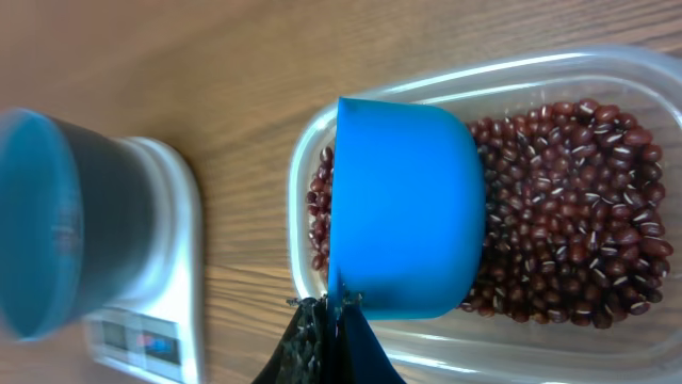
### Please check if the fingers are aligned to the bowl located at (470, 348) within 50 mm.
[a] No
[b] Yes
a

### Please check if the fingers are aligned to the small blue scoop within 44 mm.
[a] Yes
[b] No
a

### Please say distance from gripper finger tip until the white scale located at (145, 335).
[a] 150 mm
[b] 298 mm
b

### Along the approach axis only, how far from the fingertips to the bowl located at (470, 348)?
[a] 69 mm
[b] 31 mm
a

### Tell me the along-axis distance from the gripper's tips to the small blue scoop. I need it in millimeters.
12 mm

